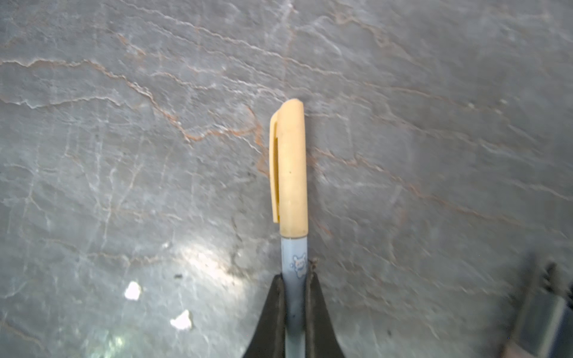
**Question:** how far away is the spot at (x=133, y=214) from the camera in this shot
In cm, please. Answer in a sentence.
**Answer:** Along the camera's viewing axis, the spot at (x=133, y=214) is 10.6cm out.

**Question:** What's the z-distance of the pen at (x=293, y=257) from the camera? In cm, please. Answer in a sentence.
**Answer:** From the lens, the pen at (x=293, y=257) is about 8.8cm away.

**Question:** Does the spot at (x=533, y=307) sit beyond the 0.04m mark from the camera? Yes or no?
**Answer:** Yes

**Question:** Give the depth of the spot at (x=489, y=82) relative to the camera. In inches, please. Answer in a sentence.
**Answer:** Measured from the camera, the spot at (x=489, y=82) is 4.0in away.

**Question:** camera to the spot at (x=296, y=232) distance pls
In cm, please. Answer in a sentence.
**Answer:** The spot at (x=296, y=232) has a depth from the camera of 8.8cm.

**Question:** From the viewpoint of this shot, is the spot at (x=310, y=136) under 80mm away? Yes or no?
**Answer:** No

